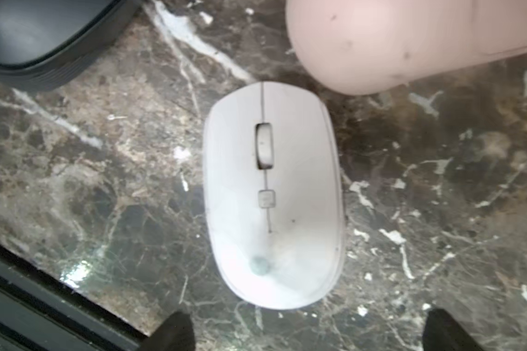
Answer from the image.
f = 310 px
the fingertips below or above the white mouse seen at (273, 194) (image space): below
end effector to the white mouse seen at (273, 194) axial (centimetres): 4.0
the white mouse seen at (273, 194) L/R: left
